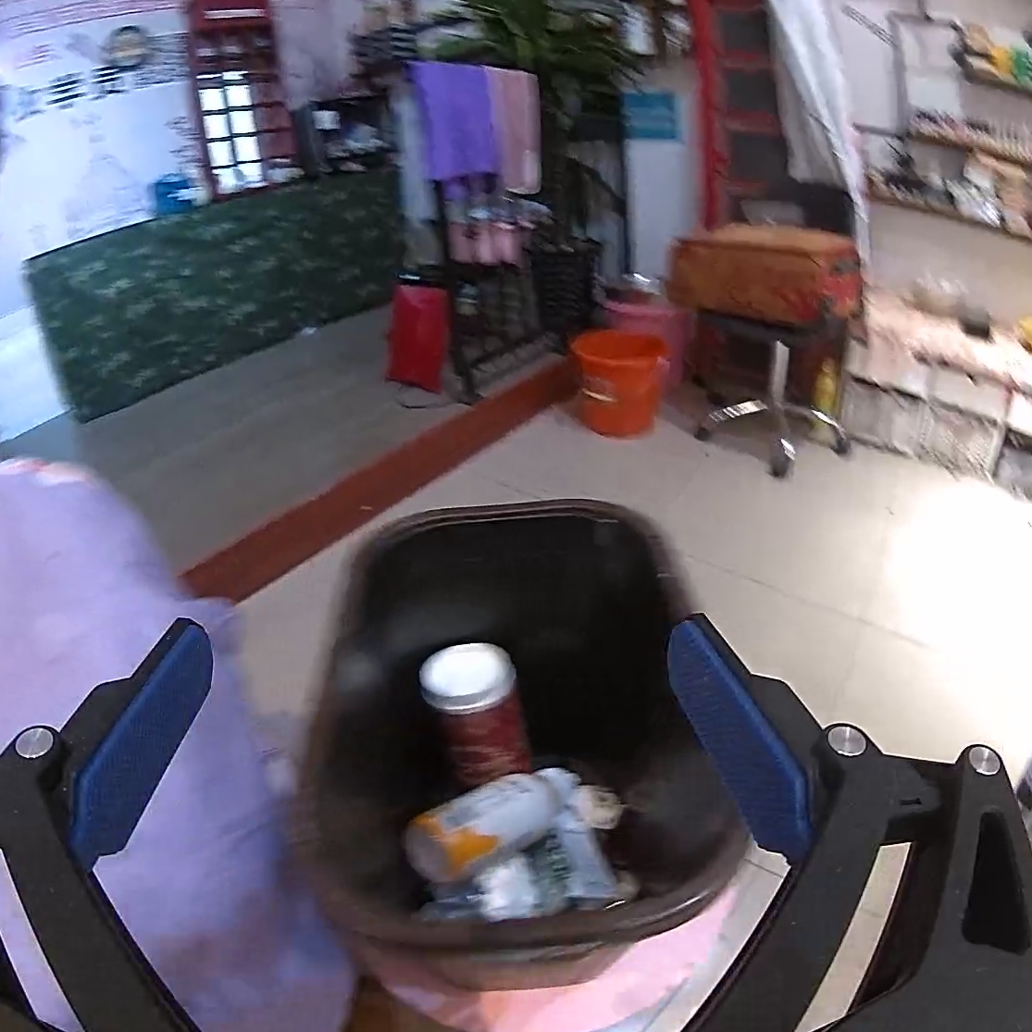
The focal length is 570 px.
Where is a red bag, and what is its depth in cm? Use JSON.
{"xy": [418, 335], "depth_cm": 179.5}
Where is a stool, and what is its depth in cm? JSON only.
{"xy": [764, 278], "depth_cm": 121.2}
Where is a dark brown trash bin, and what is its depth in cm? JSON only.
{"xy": [386, 599], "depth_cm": 39.2}
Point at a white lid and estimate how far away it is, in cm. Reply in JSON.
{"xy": [467, 672], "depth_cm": 41.3}
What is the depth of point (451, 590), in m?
0.421
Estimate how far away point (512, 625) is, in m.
0.432
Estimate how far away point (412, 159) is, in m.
2.740
